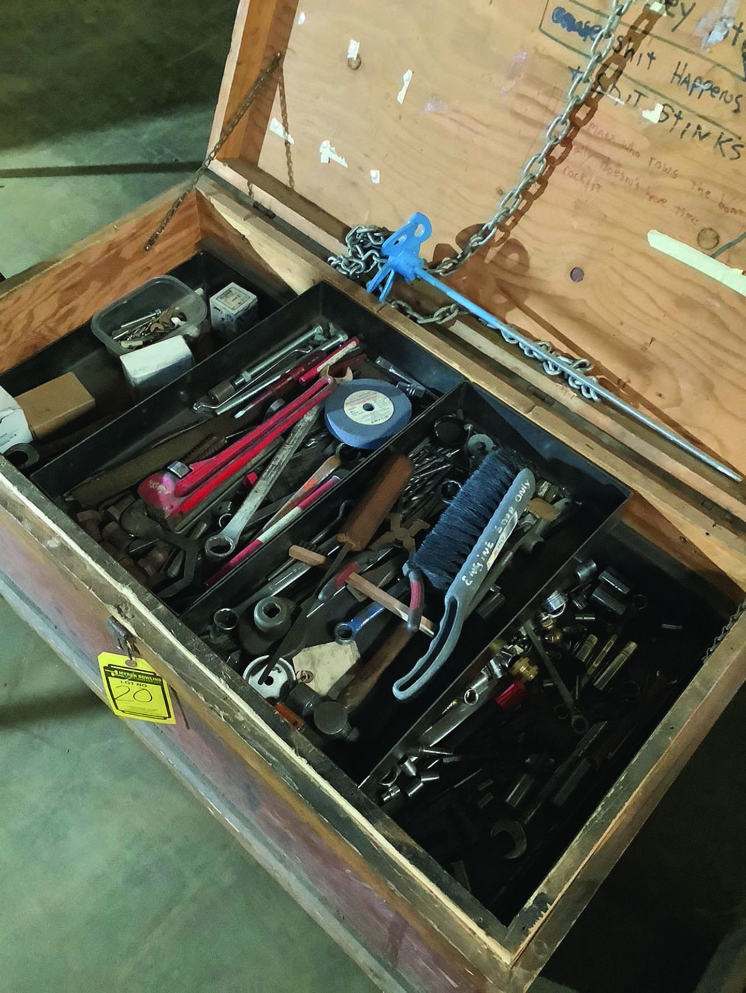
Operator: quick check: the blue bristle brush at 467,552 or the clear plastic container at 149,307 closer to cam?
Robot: The blue bristle brush
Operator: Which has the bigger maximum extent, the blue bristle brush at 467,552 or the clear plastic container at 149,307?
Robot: The blue bristle brush
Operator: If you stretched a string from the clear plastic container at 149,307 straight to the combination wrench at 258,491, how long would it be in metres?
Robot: Approx. 0.39 meters
